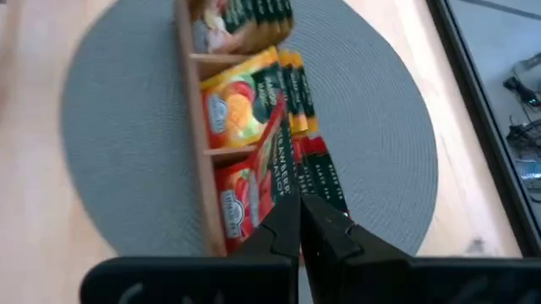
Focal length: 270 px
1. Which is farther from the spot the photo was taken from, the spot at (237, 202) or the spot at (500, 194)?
the spot at (500, 194)
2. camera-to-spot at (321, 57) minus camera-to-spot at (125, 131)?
3.6 inches
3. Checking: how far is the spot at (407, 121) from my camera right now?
12.7 inches
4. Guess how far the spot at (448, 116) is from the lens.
13.7 inches
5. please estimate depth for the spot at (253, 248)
2.5 inches
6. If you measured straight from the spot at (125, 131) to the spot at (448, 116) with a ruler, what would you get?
14.3 inches
